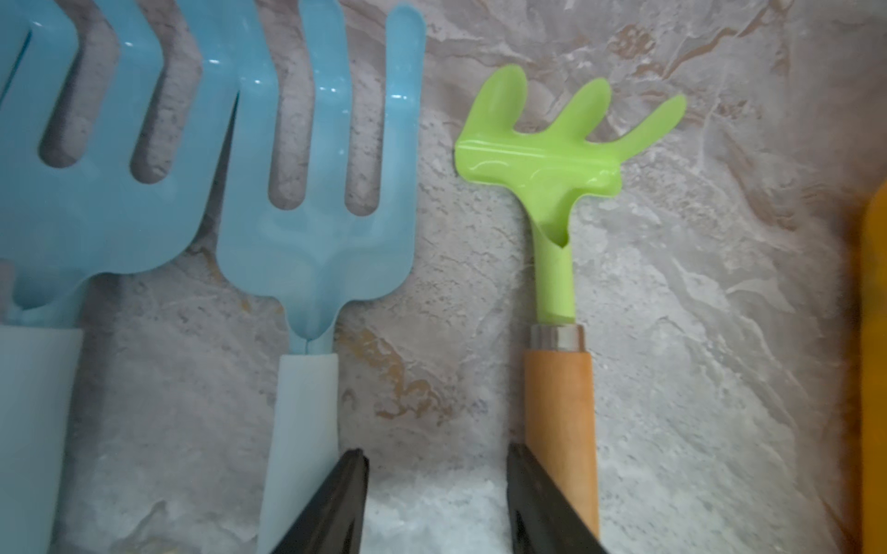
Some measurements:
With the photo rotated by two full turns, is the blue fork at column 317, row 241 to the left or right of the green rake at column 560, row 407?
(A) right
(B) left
(B) left
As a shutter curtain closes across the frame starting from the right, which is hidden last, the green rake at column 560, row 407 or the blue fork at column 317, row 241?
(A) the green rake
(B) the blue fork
(B) the blue fork
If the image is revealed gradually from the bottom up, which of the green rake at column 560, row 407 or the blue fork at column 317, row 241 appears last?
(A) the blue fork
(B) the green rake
(A) the blue fork
